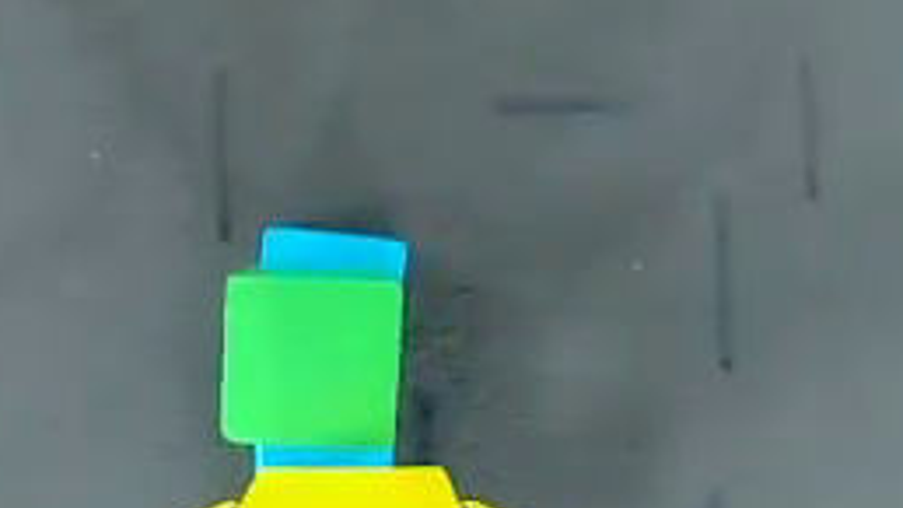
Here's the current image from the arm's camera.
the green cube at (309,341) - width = 2.9 centimeters.
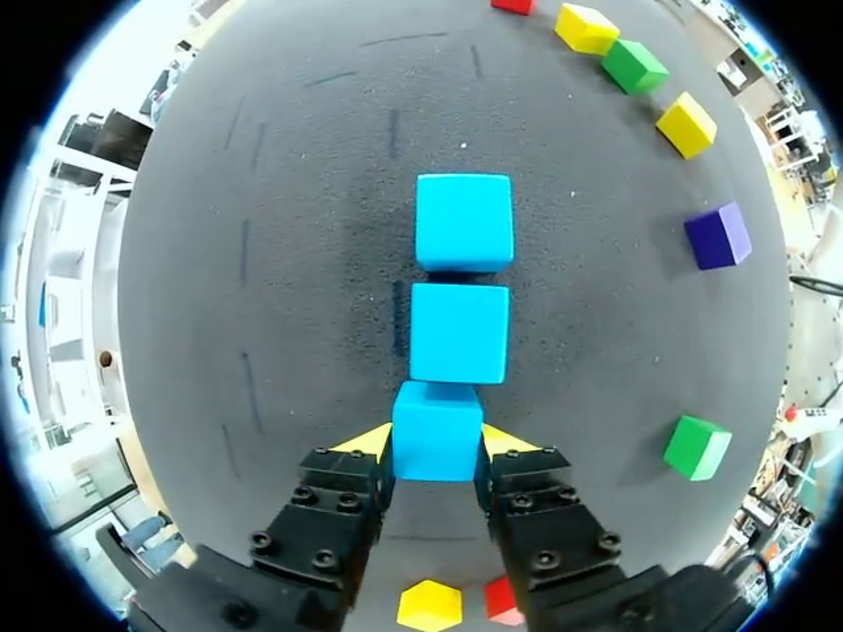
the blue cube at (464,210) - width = 3.0 centimeters.
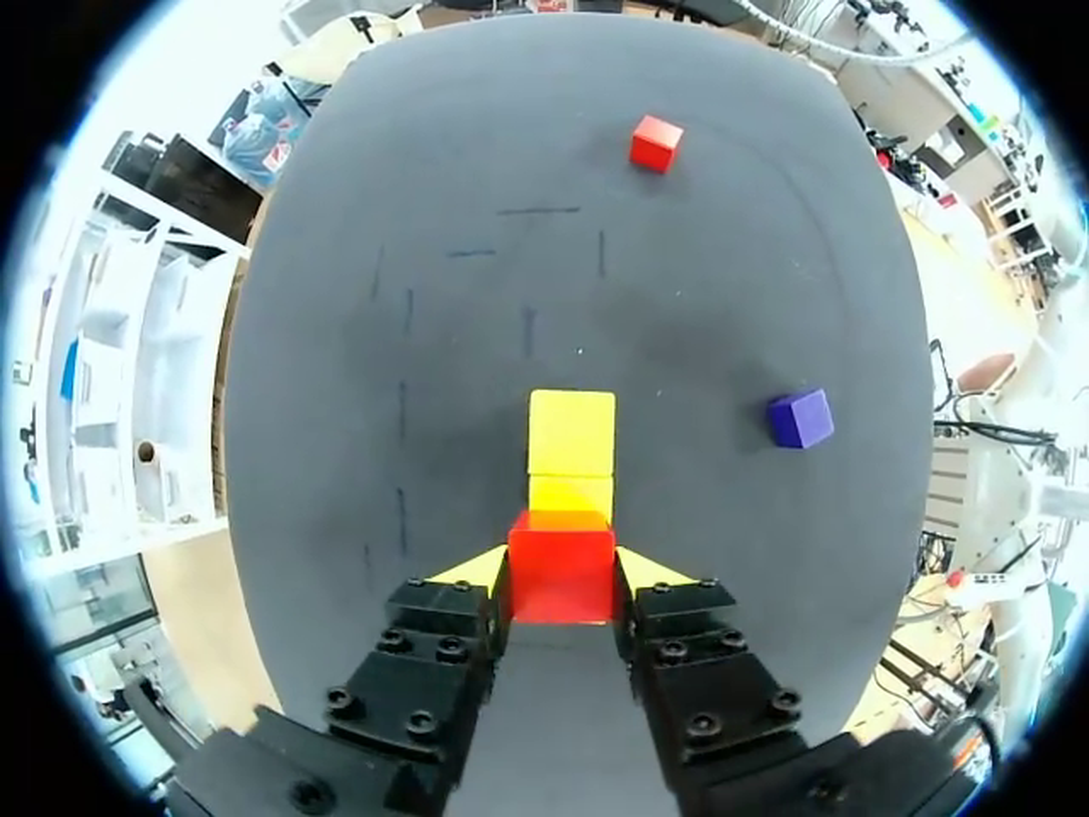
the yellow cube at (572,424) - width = 3.0 centimeters.
